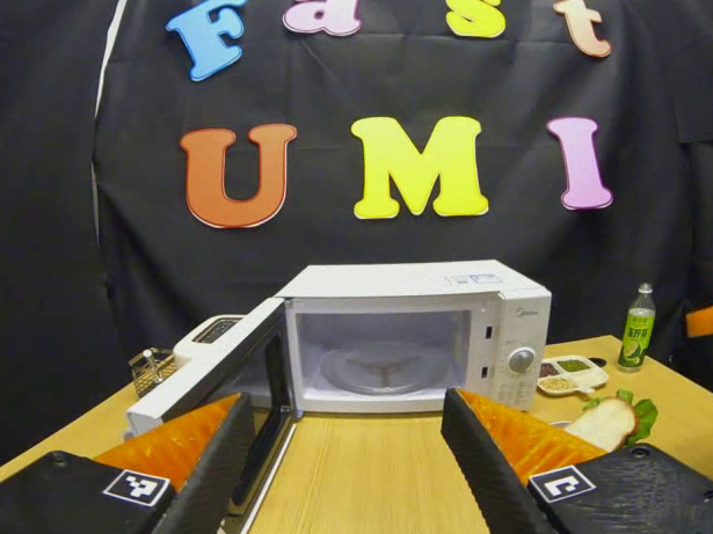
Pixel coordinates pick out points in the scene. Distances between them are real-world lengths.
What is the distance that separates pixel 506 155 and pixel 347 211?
0.447 m

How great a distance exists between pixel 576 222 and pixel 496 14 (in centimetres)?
73.5

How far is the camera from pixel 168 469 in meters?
0.082

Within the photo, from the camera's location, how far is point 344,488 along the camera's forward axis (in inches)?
15.07

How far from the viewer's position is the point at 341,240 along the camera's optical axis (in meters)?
0.893

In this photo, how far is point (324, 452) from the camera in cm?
46.3

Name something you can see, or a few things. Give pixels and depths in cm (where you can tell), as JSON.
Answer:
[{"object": "divided snack tray", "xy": [570, 375], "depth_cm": 59.3}, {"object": "sandwich", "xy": [609, 422]}, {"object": "microwave oven", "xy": [417, 333], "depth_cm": 69.1}, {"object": "green bottle", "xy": [638, 329], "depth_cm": 55.4}, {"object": "toaster", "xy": [211, 333]}, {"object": "bench", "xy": [359, 512], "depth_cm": 33.7}]

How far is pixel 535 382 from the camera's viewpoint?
1.606ft

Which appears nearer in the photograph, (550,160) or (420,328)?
(420,328)

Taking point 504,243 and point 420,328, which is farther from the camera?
point 504,243

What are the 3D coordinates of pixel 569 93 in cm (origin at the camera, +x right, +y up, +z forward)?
(61.3, 54.8, 81.8)

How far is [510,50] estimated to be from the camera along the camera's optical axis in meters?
0.821

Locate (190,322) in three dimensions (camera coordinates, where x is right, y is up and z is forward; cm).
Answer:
(-43.6, -17.3, 90.4)

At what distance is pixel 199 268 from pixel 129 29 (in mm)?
861

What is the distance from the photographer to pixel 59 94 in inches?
23.92

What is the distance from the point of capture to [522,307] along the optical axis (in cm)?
46.2

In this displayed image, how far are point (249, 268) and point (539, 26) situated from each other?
3.819 ft

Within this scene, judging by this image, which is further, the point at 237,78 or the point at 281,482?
the point at 237,78
